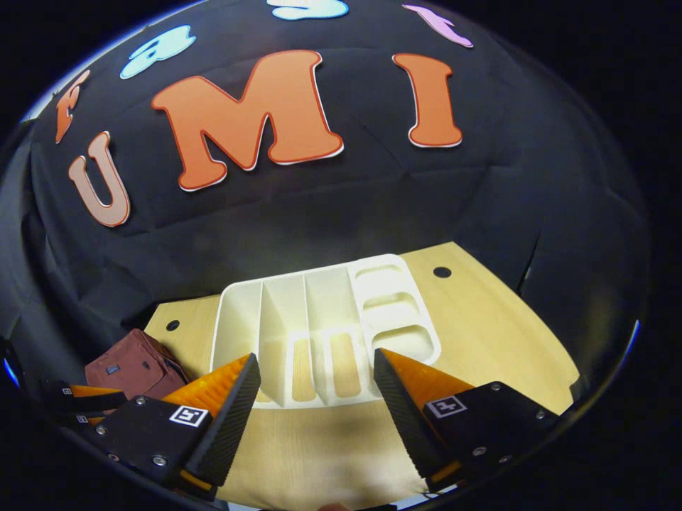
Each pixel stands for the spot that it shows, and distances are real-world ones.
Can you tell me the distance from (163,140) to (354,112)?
1.413 feet

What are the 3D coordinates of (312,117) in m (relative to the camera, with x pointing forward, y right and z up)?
(0.386, -0.045, 0.320)

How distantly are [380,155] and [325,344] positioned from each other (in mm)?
511

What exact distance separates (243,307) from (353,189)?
40.5 centimetres

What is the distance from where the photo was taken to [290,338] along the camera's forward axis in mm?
513

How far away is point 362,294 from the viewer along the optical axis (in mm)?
397

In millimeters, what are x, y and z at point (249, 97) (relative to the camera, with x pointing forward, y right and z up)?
(325, -166, 364)

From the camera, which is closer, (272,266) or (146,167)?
(146,167)

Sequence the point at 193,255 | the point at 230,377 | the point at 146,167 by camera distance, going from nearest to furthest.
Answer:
the point at 230,377
the point at 146,167
the point at 193,255

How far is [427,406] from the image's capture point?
0.073m

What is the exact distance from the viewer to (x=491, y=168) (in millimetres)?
549

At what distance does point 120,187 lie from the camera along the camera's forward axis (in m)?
0.357

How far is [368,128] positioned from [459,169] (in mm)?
295

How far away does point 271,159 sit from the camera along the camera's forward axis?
0.429 m

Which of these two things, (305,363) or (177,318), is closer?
(305,363)

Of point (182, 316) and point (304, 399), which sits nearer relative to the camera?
point (304, 399)

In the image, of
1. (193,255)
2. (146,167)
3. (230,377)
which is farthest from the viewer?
(193,255)

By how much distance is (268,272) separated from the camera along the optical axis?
2.145ft

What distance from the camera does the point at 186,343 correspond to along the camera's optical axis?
0.524 metres

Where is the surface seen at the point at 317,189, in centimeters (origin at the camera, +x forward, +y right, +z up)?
(51.2, -5.2, 17.4)

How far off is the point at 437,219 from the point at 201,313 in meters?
0.829

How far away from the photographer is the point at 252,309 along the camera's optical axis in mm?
474

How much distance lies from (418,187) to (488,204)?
0.301 meters
